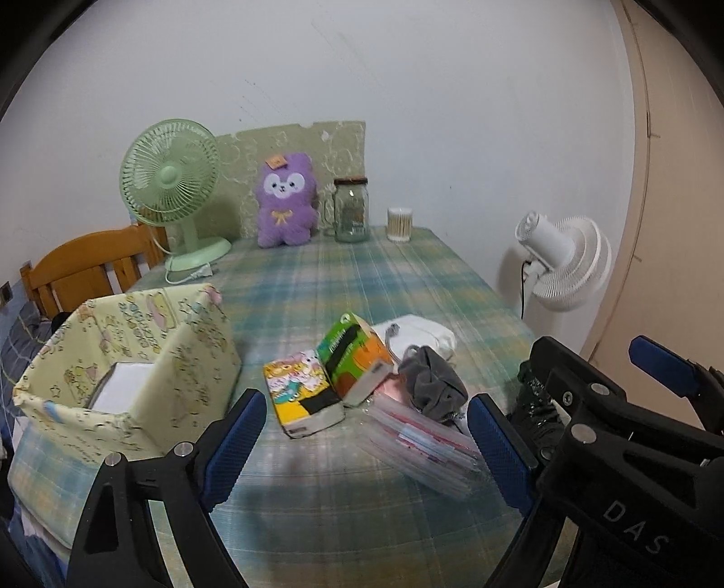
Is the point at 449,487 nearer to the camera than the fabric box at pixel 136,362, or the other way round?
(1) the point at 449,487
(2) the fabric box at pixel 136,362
1
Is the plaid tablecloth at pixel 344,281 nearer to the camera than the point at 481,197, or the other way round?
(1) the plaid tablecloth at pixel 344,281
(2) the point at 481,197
1
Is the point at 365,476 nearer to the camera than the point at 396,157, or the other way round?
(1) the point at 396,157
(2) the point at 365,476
2
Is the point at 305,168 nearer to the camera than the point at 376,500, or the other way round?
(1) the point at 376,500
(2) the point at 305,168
1
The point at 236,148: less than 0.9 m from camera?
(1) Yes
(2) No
1
